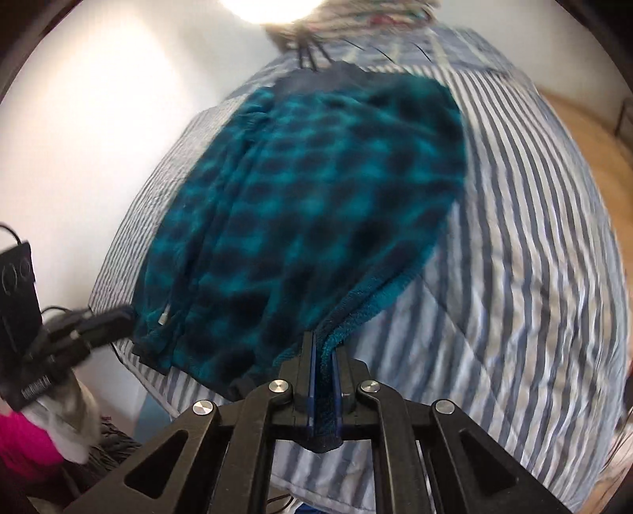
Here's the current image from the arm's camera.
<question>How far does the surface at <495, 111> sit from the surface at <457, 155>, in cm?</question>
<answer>19.4cm.</answer>
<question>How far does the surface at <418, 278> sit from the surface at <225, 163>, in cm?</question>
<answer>30.0cm.</answer>
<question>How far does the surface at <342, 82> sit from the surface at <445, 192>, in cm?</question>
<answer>34.7cm.</answer>
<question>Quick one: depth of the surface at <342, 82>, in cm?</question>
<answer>35.9cm.</answer>
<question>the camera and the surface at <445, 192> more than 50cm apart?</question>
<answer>No.</answer>
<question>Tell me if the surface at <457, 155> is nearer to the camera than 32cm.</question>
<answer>Yes.</answer>
